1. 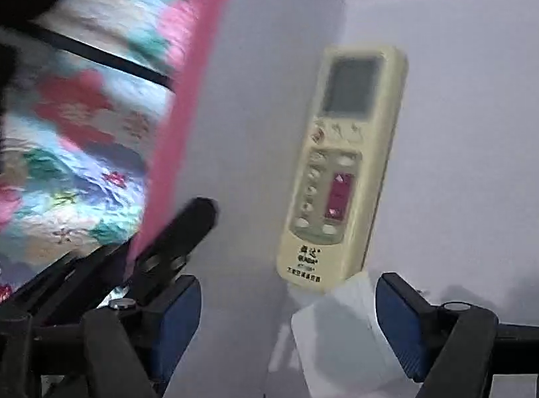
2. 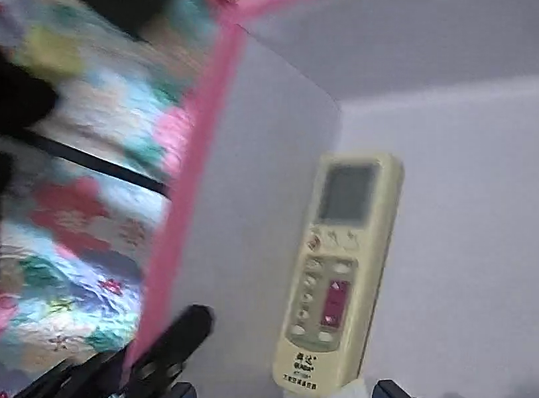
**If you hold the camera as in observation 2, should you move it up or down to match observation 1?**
down

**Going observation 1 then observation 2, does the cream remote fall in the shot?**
yes

